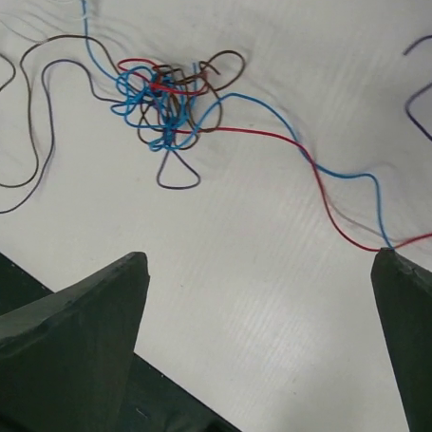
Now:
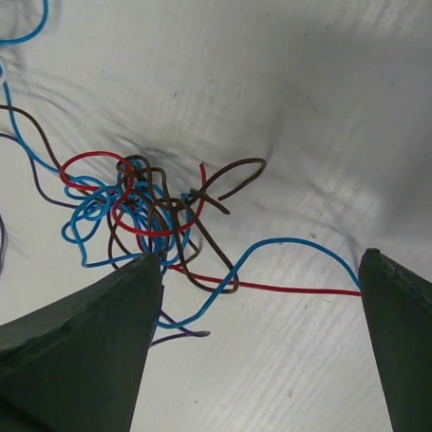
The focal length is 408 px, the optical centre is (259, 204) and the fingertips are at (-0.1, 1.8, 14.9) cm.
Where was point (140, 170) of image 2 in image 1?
[166, 72]
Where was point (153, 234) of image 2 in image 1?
[169, 114]
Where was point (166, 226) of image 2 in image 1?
[178, 108]
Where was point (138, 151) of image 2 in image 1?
[164, 65]
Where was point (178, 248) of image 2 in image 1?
[184, 121]
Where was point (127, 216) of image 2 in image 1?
[152, 107]
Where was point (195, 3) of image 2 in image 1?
out of view
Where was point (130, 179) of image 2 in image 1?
[158, 77]
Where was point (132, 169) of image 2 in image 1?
[161, 72]
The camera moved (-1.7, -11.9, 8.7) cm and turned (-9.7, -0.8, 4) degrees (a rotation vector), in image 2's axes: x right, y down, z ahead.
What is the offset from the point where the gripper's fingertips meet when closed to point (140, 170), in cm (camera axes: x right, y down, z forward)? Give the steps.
Match in image 1: (166, 72)
Lens distortion: small
Without the rotation = (166, 72) rotated by (9.7, 0.8, -4) degrees = (153, -2)
Disparity in y = -2 - 170 = -172 px
Pixels from centre = -2 - 204 = -206 px
Depth = (focal length * move down - pixels from centre * move ahead) / disparity = (408 * (-11.9) - (-206) * 8.7) / (-172) = (-4855.2 - (-1792.2)) / (-172) = -3063 / (-172) = 17.8 cm
Right of the camera = (x - centre x) * depth / focal length = (140 - 259) * 17.8 / 408 = -5.2 cm
Down from the camera = (y - centre y) * depth / focal length = (170 - 204) * 17.8 / 408 = -1.5 cm
Offset = (right, down, depth) - fingertips = (-5.2, -1.5, 17.8) - (-0.1, 1.8, 14.9) = (-5.1, -3.3, 2.9) cm
Between the fingers? no
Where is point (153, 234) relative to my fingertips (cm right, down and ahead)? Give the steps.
Match in image 1: (169, 114)
Lens distortion: small
Without the rotation = (169, 114) rotated by (9.7, 0.8, -4) degrees = (162, 45)
Disparity in y = 45 - 234 = -189 px
Pixels from centre = 45 - 204 = -159 px
Depth = (focal length * move down - pixels from centre * move ahead) / disparity = (408 * (-11.9) - (-159) * 8.7) / (-189) = (-4855.2 - (-1383.3)) / (-189) = -3471.9 / (-189) = 18.4 cm
Right of the camera = (x - centre x) * depth / focal length = (153 - 259) * 18.4 / 408 = -4.8 cm
Down from the camera = (y - centre y) * depth / focal length = (234 - 204) * 18.4 / 408 = 1.4 cm
Offset = (right, down, depth) - fingertips = (-4.8, 1.4, 18.4) - (-0.1, 1.8, 14.9) = (-4.7, -0.4, 3.5) cm
Between the fingers? no
